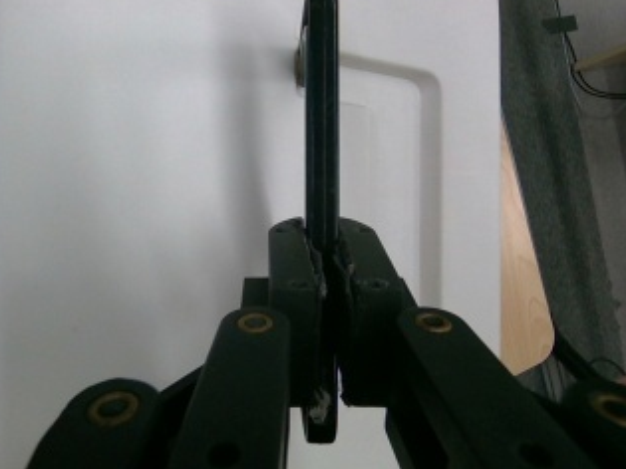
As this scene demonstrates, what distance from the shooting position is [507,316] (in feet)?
1.352

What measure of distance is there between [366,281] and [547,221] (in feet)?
4.649

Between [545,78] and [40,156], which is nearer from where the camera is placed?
[40,156]

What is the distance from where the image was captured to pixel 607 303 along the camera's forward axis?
55.95 inches

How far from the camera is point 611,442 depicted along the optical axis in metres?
0.054

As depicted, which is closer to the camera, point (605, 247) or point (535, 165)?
point (535, 165)

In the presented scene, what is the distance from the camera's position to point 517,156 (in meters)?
1.280

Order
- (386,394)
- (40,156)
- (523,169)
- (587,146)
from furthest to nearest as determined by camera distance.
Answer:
1. (587,146)
2. (523,169)
3. (40,156)
4. (386,394)

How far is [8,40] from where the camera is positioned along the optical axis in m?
0.134

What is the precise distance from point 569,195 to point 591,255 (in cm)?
20.5

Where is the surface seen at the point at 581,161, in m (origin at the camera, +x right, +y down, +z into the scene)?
(0.827, -0.225, 1.386)

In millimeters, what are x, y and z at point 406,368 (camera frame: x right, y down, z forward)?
(15, 21, 70)

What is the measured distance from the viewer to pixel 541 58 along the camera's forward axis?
1.333 meters

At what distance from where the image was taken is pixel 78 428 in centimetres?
5.1

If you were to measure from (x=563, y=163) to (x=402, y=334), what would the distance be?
1499 mm

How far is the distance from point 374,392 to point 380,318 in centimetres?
1.5

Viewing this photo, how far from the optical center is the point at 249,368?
62 millimetres

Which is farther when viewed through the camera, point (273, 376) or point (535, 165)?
point (535, 165)

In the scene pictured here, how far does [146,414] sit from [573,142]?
1.584m

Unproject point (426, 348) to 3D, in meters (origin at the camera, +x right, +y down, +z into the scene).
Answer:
(0.017, 0.018, 0.068)

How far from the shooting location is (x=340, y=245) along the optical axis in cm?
10.2

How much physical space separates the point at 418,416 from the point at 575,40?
5.474 ft

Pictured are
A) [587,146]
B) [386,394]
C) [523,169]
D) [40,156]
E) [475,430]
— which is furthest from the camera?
[587,146]
